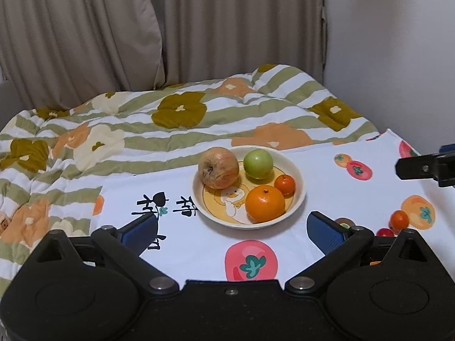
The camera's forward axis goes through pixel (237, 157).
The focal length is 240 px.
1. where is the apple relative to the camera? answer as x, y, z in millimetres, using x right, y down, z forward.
[-22, 12, 393]
